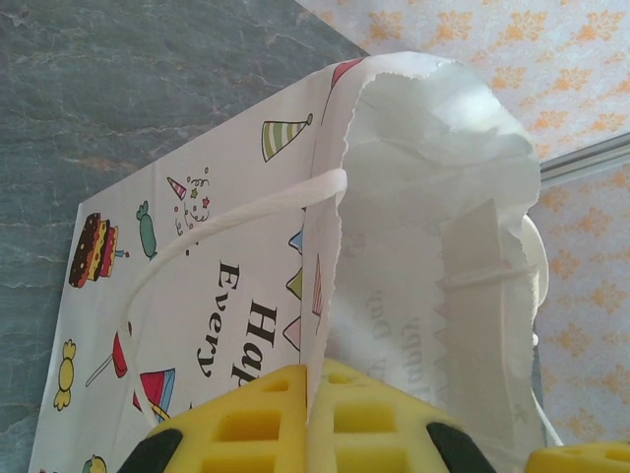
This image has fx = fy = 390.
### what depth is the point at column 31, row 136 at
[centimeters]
28.9 cm

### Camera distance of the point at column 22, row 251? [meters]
0.270 m

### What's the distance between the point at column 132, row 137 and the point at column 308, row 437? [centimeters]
33.6 cm

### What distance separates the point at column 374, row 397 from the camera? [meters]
0.071 m

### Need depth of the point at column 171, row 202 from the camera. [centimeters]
17.7 cm

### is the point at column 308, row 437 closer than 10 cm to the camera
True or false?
true

